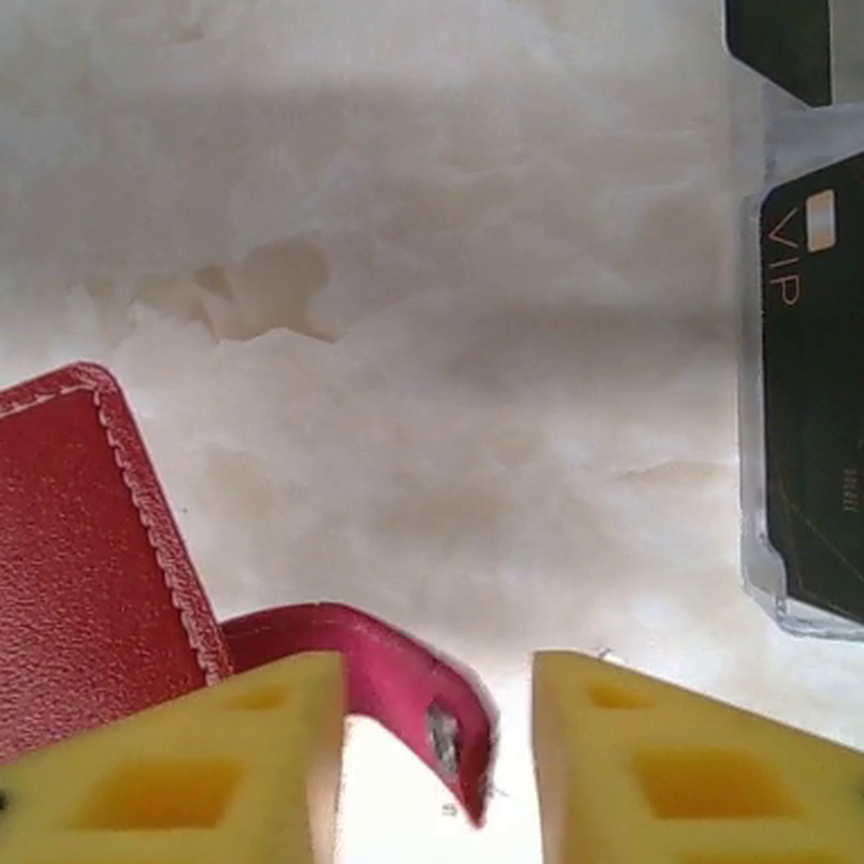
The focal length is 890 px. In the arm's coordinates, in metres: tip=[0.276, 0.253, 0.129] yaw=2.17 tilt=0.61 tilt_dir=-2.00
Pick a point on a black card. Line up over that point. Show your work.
Black card: at (842, 231)
Where the gripper would land: (608, 540)
Gap right in the picture: about 0.049 m
Gap up in the picture: about 0.063 m
Picture right, in the arm's axes = (cos(yaw), sin(yaw)) = (cos(2.17), sin(2.17)) = (-0.564, 0.826)
Picture up, in the arm's axes = (-sin(yaw), cos(yaw)) = (-0.826, -0.564)
Move = gap right * picture right + gap up * picture up = 0.049 * (-0.564, 0.826) + 0.063 * (-0.826, -0.564) = (-0.080, 0.005) m
Goal = tip + move = (0.276, 0.253) + (-0.080, 0.005) = (0.196, 0.258) m
Length of the move = sqrt((-0.080)^2 + 0.005^2) = 0.080 m
Lined up already (within 0.02 m)? 0.080 >= 0.02, so no
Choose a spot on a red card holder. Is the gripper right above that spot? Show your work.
Red card holder: at (10, 598)
Where the gripper would land: (608, 540)
Gap right in the picture: about -0.061 m
Gap up in the picture: about 0.005 m (as if seen from straight overhead; perspective puts the point's pixel below the landing spot)
Picture right, in the arm's axes = (cos(yaw), sin(yaw)) = (cos(2.17), sin(2.17)) = (-0.564, 0.826)
Picture up, in the arm's axes = (-sin(yaw), cos(yaw)) = (-0.826, -0.564)
Move = gap right * picture right + gap up * picture up = -0.061 * (-0.564, 0.826) + 0.005 * (-0.826, -0.564) = (0.030, -0.053) m
Goal = tip + move = (0.276, 0.253) + (0.030, -0.053) = (0.306, 0.200) m
Length of the move = sqrt(0.030^2 + (-0.053)^2) = 0.061 m
Lined up (within 0.02 m)? 0.061 >= 0.02, so no
